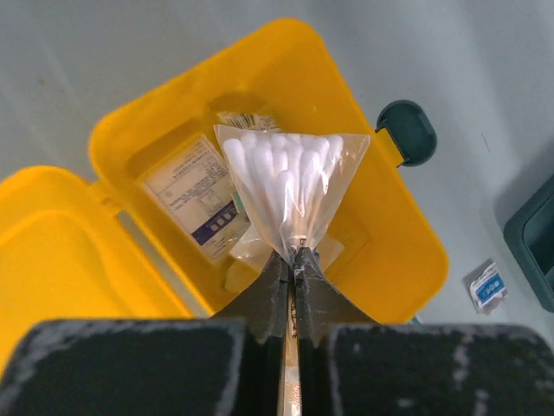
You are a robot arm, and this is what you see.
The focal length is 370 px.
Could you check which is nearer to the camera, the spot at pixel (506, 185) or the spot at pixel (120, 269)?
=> spot at pixel (120, 269)
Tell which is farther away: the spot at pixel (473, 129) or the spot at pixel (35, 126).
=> spot at pixel (473, 129)
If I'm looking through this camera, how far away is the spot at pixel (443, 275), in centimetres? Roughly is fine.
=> 26
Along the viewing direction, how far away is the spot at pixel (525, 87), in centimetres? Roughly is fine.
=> 45
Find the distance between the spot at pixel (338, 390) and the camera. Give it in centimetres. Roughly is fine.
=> 3
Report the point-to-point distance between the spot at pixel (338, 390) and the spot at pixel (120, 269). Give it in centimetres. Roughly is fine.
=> 22
